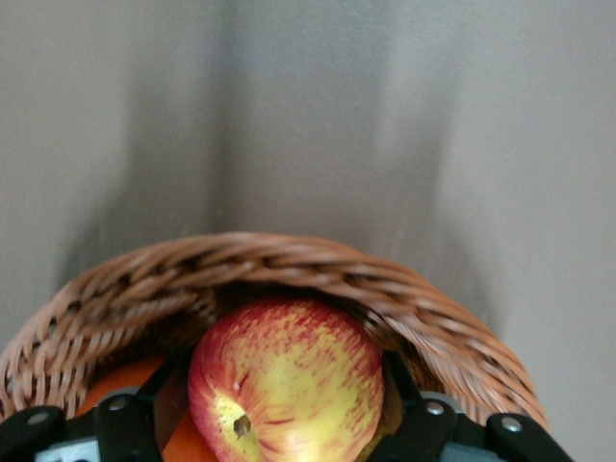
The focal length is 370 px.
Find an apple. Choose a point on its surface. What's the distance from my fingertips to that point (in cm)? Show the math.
Where the fingertips would meet: pixel (287, 376), depth ~ 16.4 cm
Apple: pixel (285, 375), depth ~ 12.0 cm
Ahead = object depth - fingertip depth = 12.0 - 16.4 = -4.4 cm
Right of the fingertips ~ 0.2 cm
Down from the fingertips ~ -1.7 cm
Distance = sqrt(ahead**2 + right**2 + down**2) = sqrt((-4.4)**2 + 0.2**2 + (-1.7)**2) = 4.7 cm
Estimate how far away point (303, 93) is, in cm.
16.9
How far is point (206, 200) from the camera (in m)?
0.184
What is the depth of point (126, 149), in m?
0.177
